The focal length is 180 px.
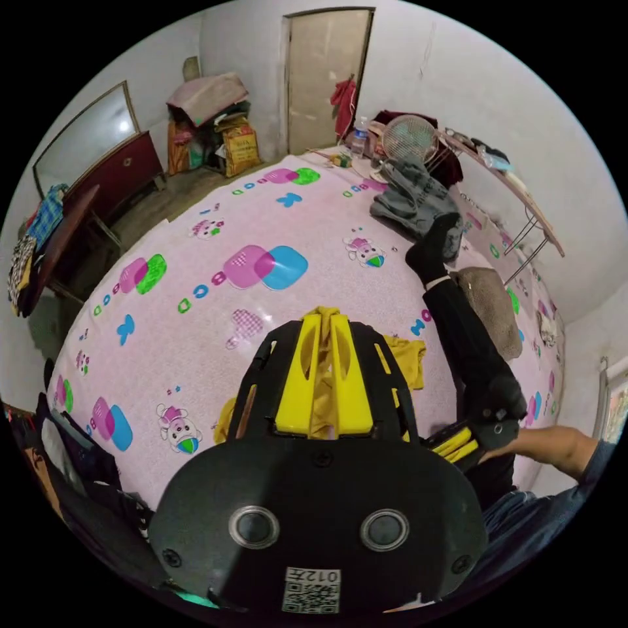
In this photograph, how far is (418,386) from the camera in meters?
0.363

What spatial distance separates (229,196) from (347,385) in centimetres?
71.2

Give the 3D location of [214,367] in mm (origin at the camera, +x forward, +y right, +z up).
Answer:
(347, -212, -103)

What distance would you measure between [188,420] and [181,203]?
2.170m

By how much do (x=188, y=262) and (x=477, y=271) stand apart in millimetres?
862

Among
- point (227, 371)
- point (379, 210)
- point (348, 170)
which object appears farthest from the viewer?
point (348, 170)

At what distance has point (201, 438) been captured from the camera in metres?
0.294

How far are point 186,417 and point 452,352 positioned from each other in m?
0.646

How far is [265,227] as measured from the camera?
484 mm

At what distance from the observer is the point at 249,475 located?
0.041m

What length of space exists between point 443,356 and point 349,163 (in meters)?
0.856

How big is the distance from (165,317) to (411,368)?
1.963 ft

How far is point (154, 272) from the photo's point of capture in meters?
0.403

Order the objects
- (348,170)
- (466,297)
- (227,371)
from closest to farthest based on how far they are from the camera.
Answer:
(227,371) < (466,297) < (348,170)

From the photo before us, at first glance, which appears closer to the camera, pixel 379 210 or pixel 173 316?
pixel 173 316

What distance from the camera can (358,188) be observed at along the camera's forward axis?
600 millimetres

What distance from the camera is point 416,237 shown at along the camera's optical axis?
0.538 meters

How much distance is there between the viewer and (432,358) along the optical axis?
0.406m

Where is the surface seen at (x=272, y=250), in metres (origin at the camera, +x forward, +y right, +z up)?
(0.458, -0.113, 0.180)

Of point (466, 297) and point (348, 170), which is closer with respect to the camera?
point (466, 297)

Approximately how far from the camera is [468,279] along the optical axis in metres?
0.432

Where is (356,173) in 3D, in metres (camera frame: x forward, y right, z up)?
(0.646, 0.177, 0.636)
